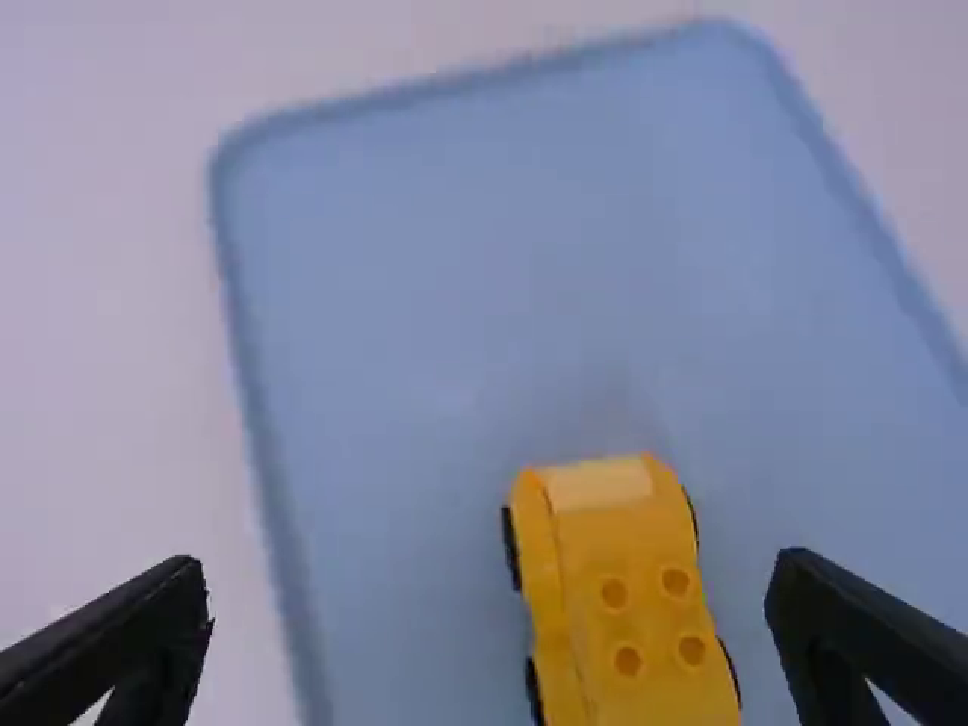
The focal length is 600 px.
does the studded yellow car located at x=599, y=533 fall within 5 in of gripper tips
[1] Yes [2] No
[1]
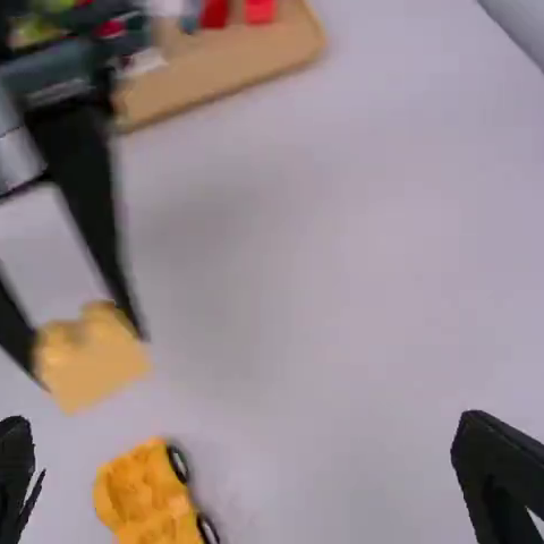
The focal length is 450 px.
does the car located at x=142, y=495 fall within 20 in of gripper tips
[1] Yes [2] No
[1]
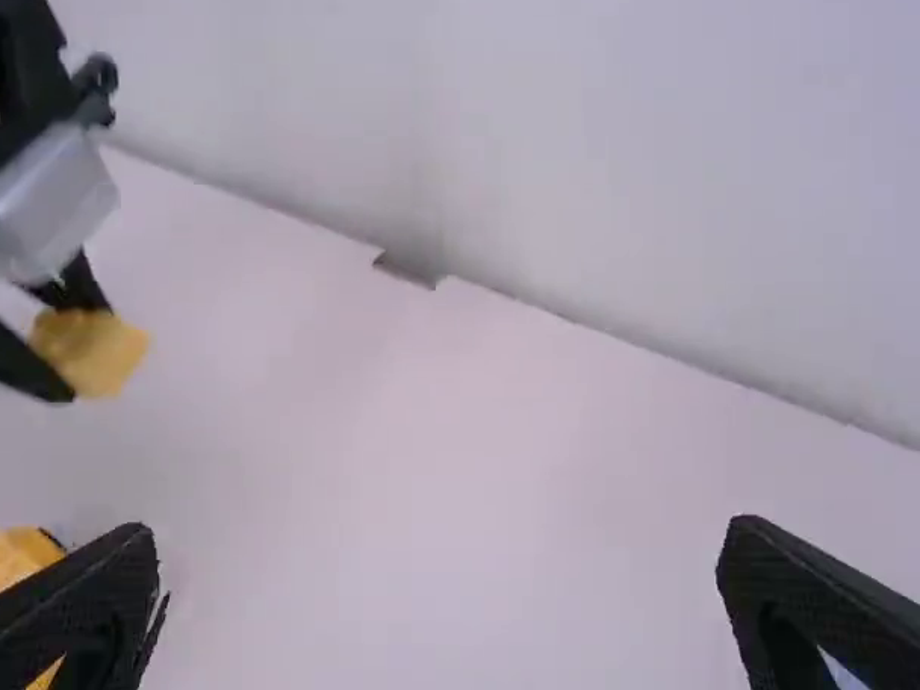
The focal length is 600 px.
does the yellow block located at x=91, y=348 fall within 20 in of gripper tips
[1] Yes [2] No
[1]
